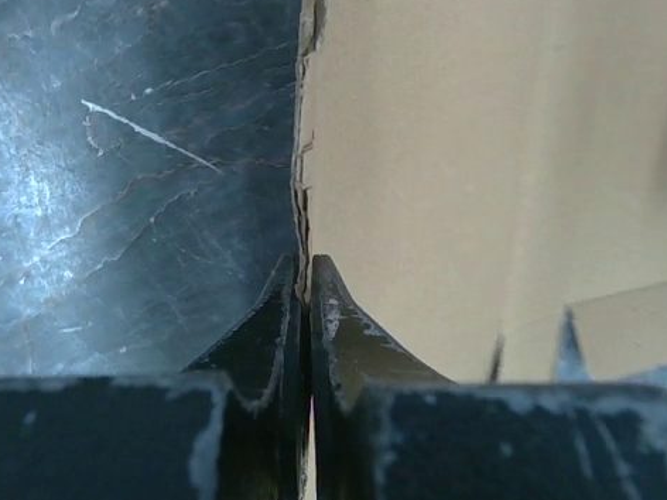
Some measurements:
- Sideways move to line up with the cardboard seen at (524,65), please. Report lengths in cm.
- 12 cm right
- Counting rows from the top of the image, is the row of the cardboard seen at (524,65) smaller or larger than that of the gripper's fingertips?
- smaller
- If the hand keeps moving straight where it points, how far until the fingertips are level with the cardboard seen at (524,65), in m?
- 0.16 m
